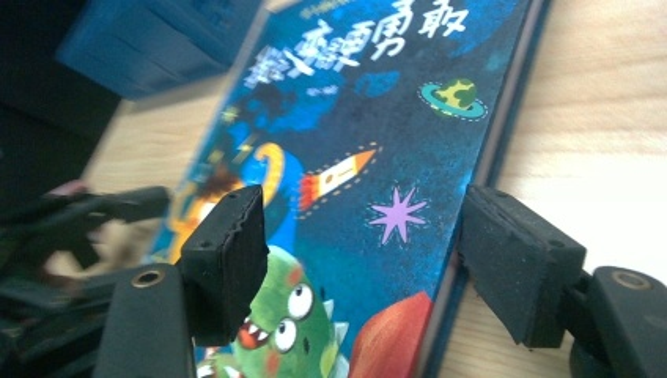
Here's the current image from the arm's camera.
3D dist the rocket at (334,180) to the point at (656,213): 4.1 inches.
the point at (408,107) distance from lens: 5.2 inches.
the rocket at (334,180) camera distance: 5.7 inches.
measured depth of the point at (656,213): 3.6 inches.
